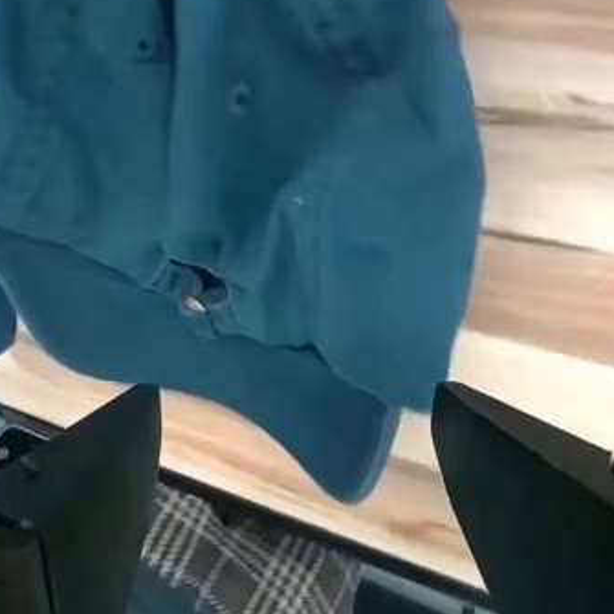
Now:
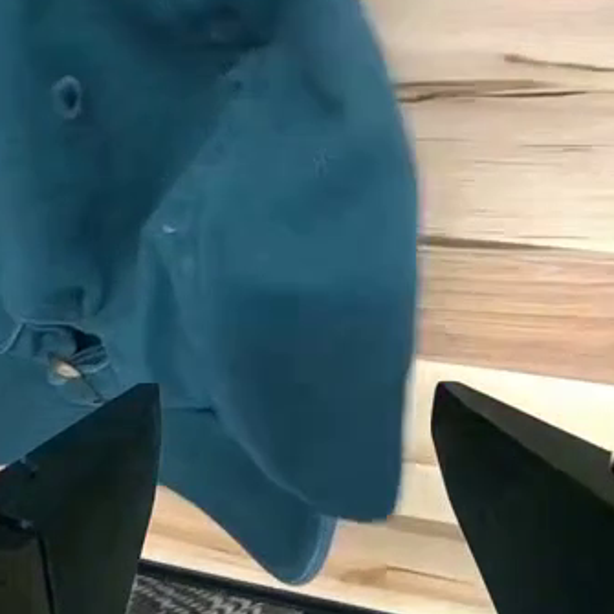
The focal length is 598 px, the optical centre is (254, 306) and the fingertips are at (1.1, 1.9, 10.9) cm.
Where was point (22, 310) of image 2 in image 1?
[175, 250]
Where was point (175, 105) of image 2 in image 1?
[314, 110]
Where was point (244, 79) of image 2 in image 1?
[367, 97]
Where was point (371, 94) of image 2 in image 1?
[458, 118]
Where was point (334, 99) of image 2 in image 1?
[431, 119]
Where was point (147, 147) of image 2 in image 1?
[289, 139]
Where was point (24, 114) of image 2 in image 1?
[211, 108]
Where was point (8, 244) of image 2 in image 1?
[176, 199]
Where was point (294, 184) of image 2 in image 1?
[395, 176]
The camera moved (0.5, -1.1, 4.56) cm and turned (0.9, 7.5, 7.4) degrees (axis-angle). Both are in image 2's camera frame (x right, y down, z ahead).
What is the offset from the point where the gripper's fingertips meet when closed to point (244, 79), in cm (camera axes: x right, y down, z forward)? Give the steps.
In image 1: (367, 97)
Lens distortion: small
Without the rotation = (367, 97) rotated by (-0.9, -7.5, -7.4) degrees = (261, 103)
Shift in y = 103 − 79 = 24 px
Pixels from centre = 103 − 306 = -203 px
Depth = (focal length × move down − pixels from centre × move ahead) ÷ shift = (598 × (-1.1) − (-203) × 4.56) ÷ 24 = (-657.8 − (-925.68)) ÷ 24 = 267.88 ÷ 24 = 11.2 cm
Right of the camera = (x − centre x) × depth ÷ focal length = (244 − 254) × 11.2 ÷ 598 = -0.2 cm
Down from the camera = (y − centre y) × depth ÷ focal length = (79 − 306) × 11.2 ÷ 598 = -4.3 cm
From the fingertips = (right, down, depth) − fingertips = (-0.2, -4.3, 11.2) − (1.1, 1.9, 10.9) = (-1.3, -6.2, 0.3) cm
If I closed now, would that point be between the fingertips? no
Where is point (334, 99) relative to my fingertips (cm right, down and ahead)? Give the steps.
In image 1: (431, 119)
Lens distortion: small
Without the rotation = (431, 119) rotated by (-0.9, -7.5, -7.4) degrees = (324, 118)
Shift in y = 118 − 99 = 19 px
Pixels from centre = 118 − 306 = -188 px
Depth = (focal length × move down − pixels from centre × move ahead) ÷ shift = (598 × (-1.1) − (-188) × 4.56) ÷ 19 = (-657.8 − (-857.28)) ÷ 19 = 199.48 ÷ 19 = 10.5 cm
Right of the camera = (x − centre x) × depth ÷ focal length = (334 − 254) × 10.5 ÷ 598 = 1.4 cm
Down from the camera = (y − centre y) × depth ÷ focal length = (99 − 306) × 10.5 ÷ 598 = -3.6 cm
From the fingertips = (right, down, depth) − fingertips = (1.4, -3.6, 10.5) − (1.1, 1.9, 10.9) = (0.3, -5.5, -0.4) cm
If I closed now, would that point be between the fingertips? no
